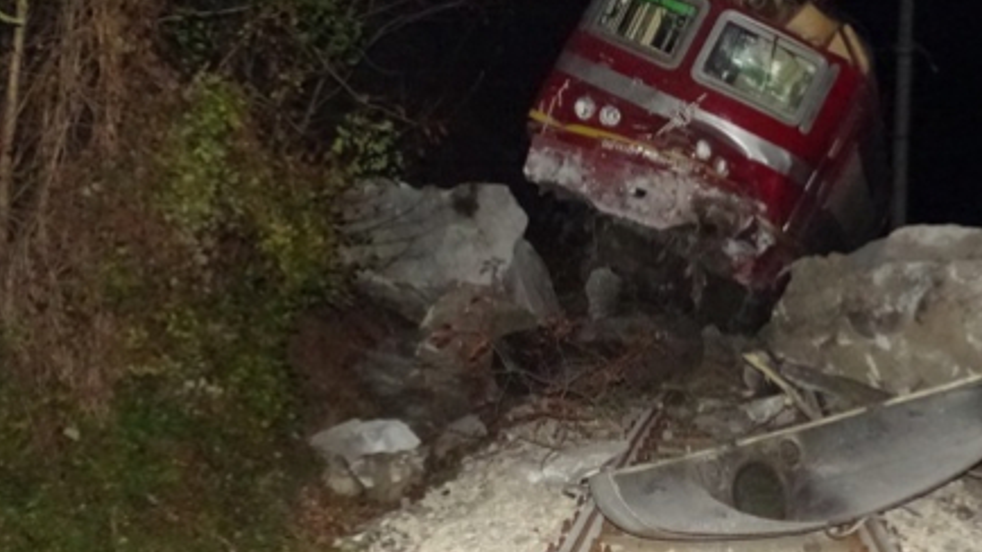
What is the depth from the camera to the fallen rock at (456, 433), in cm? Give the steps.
Opposite edges: (431, 454), (486, 423)
True size across the view ≈ 40.0 cm
Apparent size = sqrt((486 - 431)^2 + (454 - 423)^2) = 63 px
Focal length ≈ 1390 px
Distance from the camera = focal length * true size / apparent size = 1390 * 40.0 / 63 = 882.5 cm
